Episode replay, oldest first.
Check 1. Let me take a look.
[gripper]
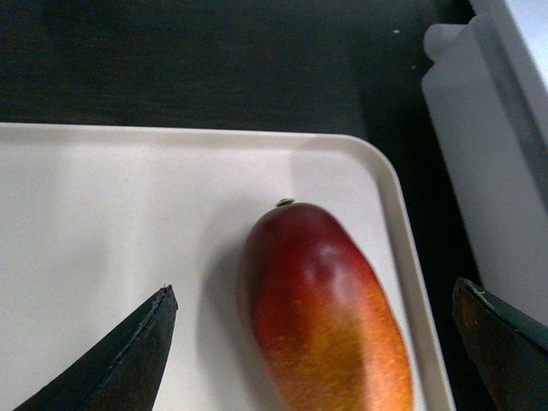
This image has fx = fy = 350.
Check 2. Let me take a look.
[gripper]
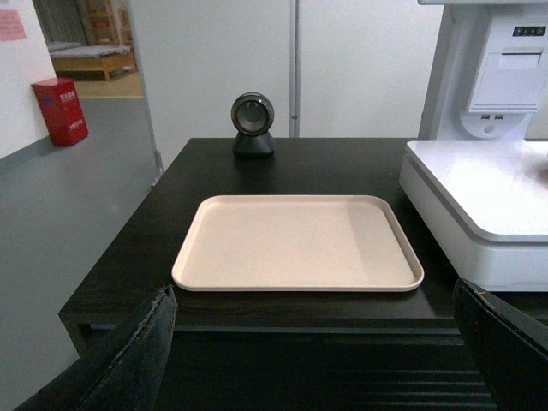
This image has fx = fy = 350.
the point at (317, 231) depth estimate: 51.1 cm
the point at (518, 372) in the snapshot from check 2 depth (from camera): 7.7 cm
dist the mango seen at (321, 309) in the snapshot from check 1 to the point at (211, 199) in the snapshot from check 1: 9.9 cm
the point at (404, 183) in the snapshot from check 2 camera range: 58.4 cm
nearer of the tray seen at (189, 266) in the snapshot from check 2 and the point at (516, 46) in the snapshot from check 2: the tray seen at (189, 266) in the snapshot from check 2
